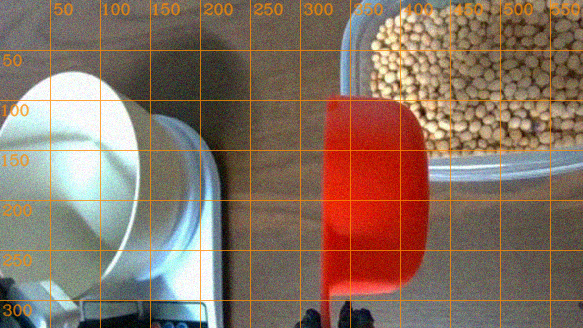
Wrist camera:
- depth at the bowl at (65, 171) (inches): 16.0
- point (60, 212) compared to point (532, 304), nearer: point (532, 304)
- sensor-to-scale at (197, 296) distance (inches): 14.0
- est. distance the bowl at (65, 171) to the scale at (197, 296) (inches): 6.5
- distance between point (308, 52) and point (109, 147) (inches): 7.4
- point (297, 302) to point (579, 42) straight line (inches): 9.7
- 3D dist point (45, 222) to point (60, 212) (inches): 0.6
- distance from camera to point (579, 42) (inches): 8.9
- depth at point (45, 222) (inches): 15.1
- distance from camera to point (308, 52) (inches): 14.5
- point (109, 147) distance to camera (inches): 15.7
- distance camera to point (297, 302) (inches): 13.3
